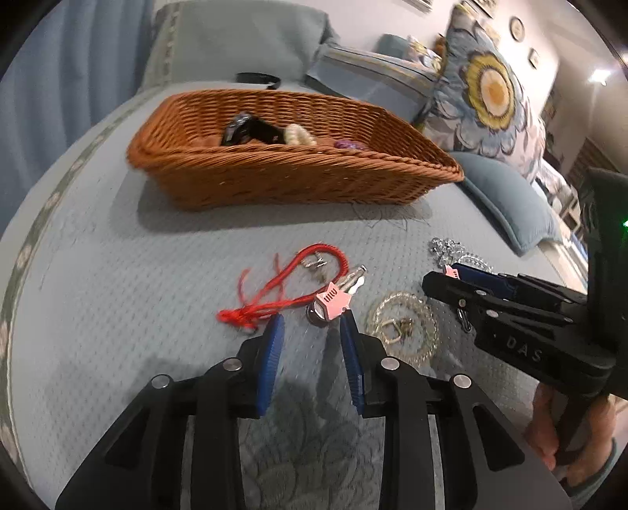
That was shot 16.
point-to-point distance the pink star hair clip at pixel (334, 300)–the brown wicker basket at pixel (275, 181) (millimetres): 91
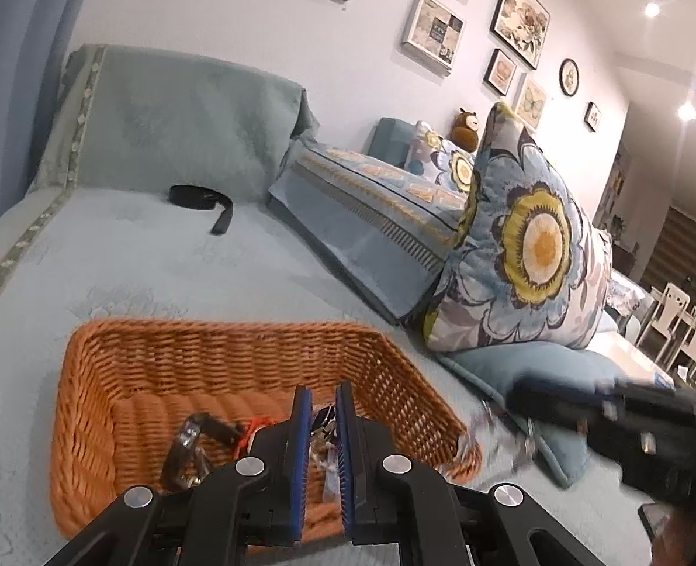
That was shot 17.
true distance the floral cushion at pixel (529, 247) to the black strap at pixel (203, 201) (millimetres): 801
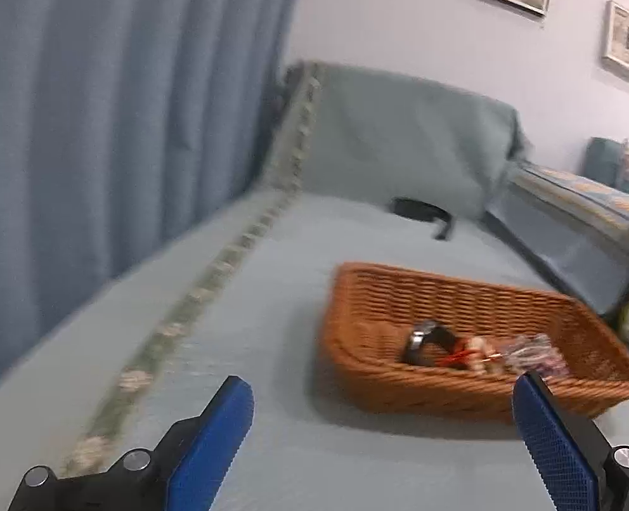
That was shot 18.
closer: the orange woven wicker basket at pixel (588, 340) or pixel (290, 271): orange woven wicker basket at pixel (588, 340)
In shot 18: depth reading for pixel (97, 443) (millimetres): 219
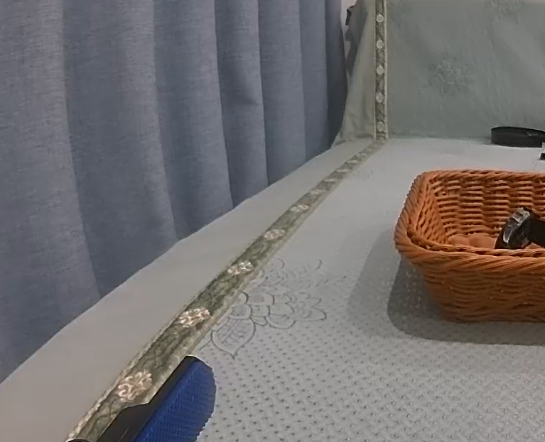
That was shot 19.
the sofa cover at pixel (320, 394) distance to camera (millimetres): 220
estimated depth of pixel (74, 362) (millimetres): 296
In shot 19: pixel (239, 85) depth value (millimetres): 811
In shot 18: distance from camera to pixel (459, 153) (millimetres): 1186
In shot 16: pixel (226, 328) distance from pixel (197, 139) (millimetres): 227
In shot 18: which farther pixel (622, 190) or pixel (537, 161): pixel (537, 161)
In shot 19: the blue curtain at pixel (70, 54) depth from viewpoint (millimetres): 469
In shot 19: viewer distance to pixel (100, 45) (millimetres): 494
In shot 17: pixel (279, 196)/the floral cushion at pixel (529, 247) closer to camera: floral cushion at pixel (529, 247)
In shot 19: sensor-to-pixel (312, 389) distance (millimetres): 224
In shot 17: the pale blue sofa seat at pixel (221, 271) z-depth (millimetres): 545
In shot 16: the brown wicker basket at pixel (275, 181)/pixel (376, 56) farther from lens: pixel (376, 56)
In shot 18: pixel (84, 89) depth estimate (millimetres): 412
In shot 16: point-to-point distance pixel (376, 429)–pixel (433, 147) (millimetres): 267
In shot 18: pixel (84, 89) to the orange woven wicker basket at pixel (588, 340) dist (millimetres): 676
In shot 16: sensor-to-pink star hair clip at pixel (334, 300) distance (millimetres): 130
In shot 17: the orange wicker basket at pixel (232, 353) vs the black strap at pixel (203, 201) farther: black strap
